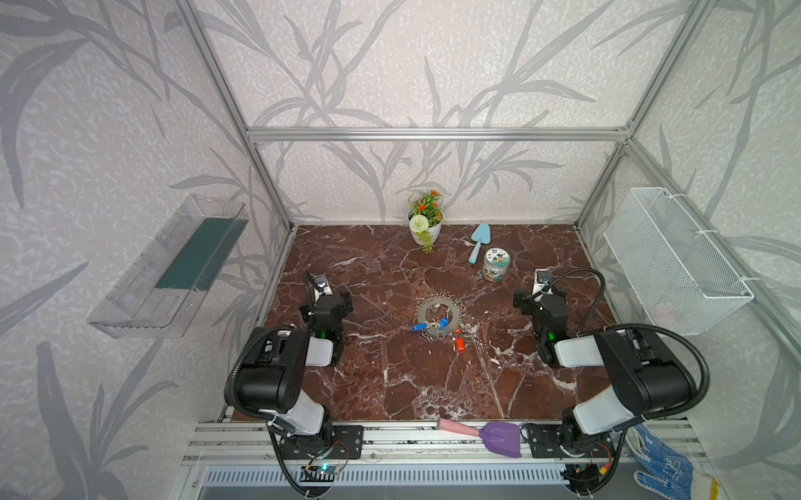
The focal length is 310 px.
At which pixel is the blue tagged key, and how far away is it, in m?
(443, 323), 0.961 m
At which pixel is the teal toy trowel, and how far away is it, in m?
(482, 234), 1.194 m
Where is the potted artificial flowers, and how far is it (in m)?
(424, 216), 1.051 m
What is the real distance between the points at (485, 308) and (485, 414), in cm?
31.8
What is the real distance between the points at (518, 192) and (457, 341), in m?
0.624
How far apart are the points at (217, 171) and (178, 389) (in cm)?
57.5
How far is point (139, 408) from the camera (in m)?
0.625
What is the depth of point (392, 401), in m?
0.819
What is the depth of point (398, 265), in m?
1.113
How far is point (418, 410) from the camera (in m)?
0.803
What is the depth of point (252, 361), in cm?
47.8
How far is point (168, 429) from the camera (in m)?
0.696
